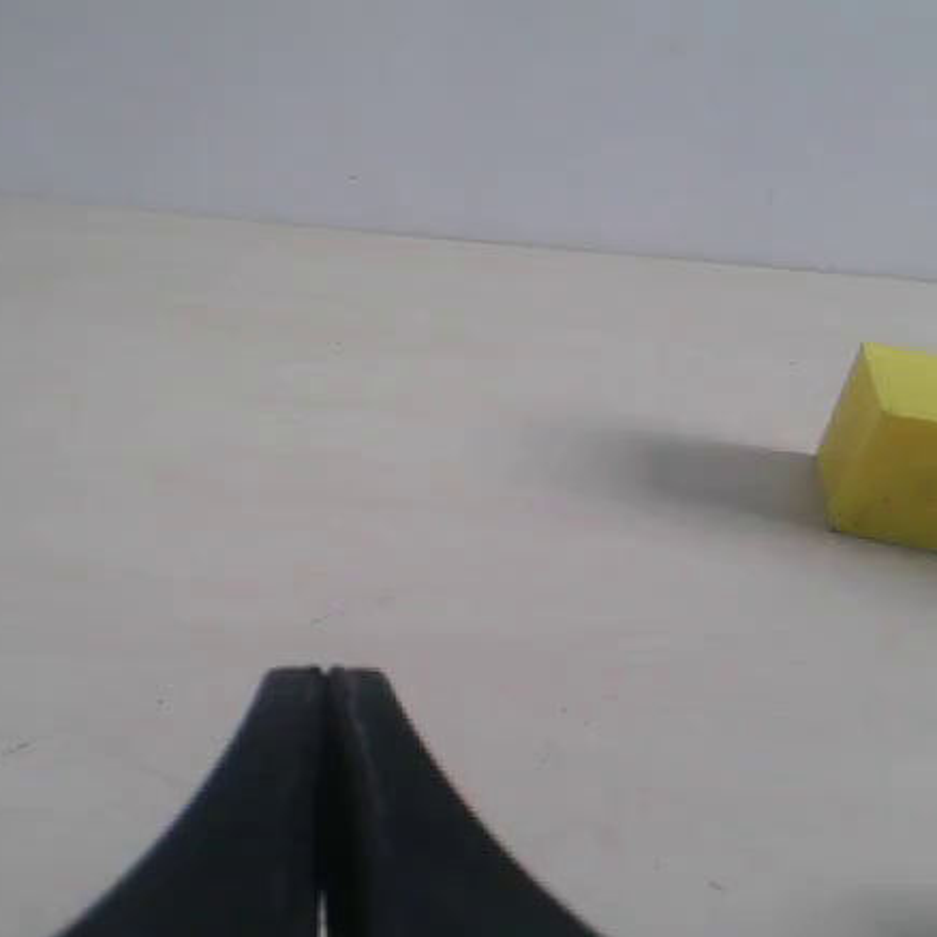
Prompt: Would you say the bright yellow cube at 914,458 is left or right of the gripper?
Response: right

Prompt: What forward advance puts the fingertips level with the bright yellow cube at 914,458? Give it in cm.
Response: 29.2cm

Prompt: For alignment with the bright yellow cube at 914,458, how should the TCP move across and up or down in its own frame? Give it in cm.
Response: 23.1cm to the right and 7.2cm down

